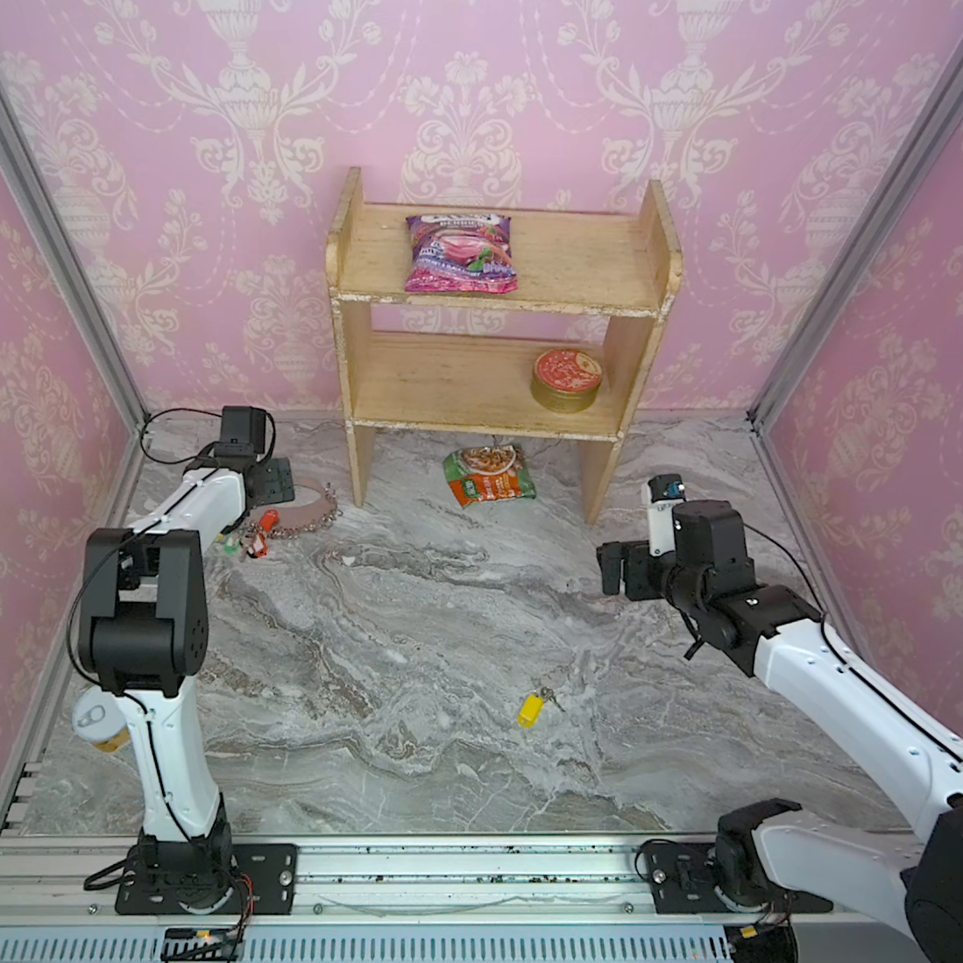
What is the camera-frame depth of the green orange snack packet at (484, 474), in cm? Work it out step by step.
Opposite edges: (444, 478), (524, 470)
Real size ≈ 13.9 cm
Size in pixels = sqrt((524 - 444)^2 + (478 - 470)^2) = 80 px
Focal length ≈ 650 px
Distance from the camera = focal length * real size / size in pixels = 650 * 13.9 / 80 = 112.9 cm
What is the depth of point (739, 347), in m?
1.157
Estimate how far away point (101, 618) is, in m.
0.548
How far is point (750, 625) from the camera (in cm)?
57.7
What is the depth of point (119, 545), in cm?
57.6
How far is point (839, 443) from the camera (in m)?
1.062
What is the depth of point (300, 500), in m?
1.110
